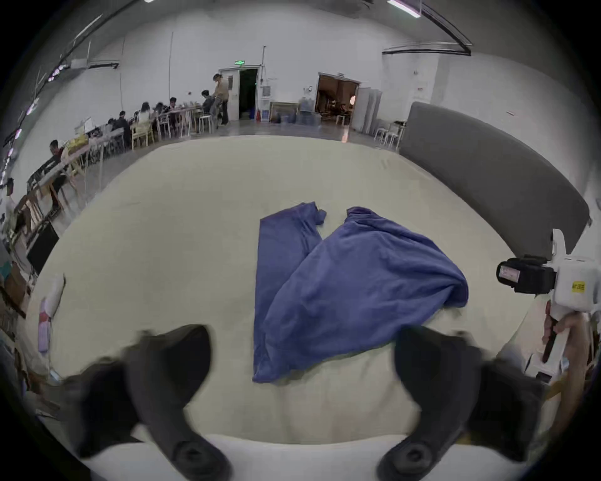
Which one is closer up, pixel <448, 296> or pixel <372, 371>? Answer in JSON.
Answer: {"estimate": "pixel <372, 371>"}
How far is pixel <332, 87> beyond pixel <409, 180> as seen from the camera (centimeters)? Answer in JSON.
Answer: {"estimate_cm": 448.2}
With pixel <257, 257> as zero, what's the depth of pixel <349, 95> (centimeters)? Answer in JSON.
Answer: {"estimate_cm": 524.9}
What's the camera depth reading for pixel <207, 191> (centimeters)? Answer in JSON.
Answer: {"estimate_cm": 51.3}
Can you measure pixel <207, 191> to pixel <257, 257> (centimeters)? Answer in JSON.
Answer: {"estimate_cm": 33.4}
